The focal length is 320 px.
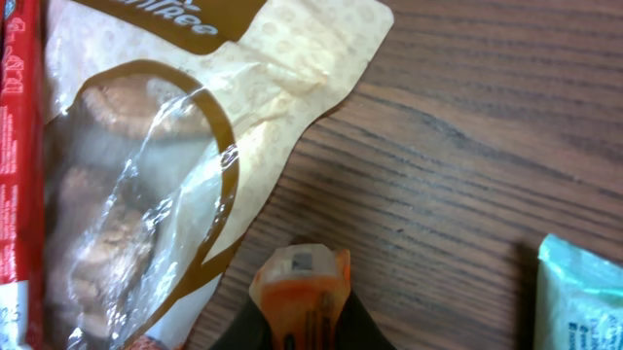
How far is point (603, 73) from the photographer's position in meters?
0.116

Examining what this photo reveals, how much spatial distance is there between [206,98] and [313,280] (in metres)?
0.067

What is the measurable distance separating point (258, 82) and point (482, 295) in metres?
0.108

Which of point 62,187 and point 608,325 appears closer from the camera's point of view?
point 608,325

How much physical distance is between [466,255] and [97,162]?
0.132 metres

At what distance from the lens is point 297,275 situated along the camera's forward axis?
0.235ft

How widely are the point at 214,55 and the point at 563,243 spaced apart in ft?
0.409

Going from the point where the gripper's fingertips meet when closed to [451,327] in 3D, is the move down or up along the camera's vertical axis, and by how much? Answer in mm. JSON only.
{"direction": "down", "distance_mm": 19}

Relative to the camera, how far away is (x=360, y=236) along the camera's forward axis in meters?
0.118

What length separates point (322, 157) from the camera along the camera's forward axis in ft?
0.406

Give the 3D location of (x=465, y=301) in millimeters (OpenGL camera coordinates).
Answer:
(56, -46, -111)

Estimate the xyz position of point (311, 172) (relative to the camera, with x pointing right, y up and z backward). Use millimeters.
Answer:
(1, 0, -124)

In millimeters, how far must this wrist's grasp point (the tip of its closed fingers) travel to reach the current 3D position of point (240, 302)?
39

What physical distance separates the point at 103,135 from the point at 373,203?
98 millimetres

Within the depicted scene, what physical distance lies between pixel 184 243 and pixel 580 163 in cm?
14.4

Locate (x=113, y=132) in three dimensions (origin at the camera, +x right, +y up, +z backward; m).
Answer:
(-0.066, 0.014, -0.106)

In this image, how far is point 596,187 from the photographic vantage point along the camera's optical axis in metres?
0.111

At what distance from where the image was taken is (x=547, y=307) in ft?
0.305

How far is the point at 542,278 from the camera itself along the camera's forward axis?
0.096 m

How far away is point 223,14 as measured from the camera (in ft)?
0.379

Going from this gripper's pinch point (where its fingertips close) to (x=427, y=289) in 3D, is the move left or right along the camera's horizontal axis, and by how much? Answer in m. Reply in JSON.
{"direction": "right", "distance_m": 0.043}

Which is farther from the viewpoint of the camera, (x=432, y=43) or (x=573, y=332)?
(x=432, y=43)

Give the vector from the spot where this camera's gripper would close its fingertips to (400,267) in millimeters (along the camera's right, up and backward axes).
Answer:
(34, 0, -20)

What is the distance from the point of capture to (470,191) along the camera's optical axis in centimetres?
11.6
